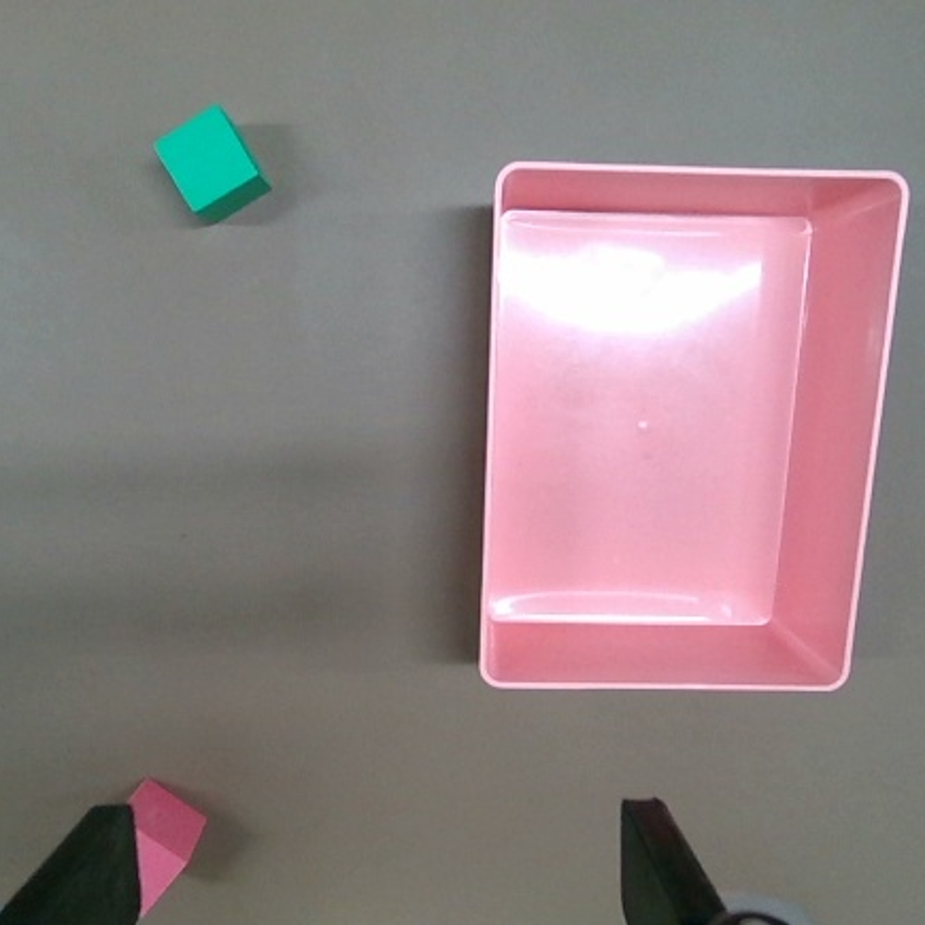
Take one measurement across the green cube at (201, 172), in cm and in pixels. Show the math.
True span ≈ 5.1 cm
Edges: (177, 187), (246, 145)
Span in the image = sqrt((246 - 177)^2 + (187 - 145)^2) = 81 px
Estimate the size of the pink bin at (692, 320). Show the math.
True span ≈ 32.5 cm
Edges: (684, 688), (702, 169)
Span in the image = sqrt((702 - 684)^2 + (688 - 169)^2) = 519 px
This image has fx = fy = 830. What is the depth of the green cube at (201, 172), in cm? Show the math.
Distance = focal length * true span / span in the image = 830 * 5.1 / 81 = 52.3 cm
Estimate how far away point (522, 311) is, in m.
0.582
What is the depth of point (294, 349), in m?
0.586
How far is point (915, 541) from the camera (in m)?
0.616
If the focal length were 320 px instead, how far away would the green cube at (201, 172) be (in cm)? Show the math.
Distance = focal length * true span / span in the image = 320 * 5.1 / 81 = 20.1 cm
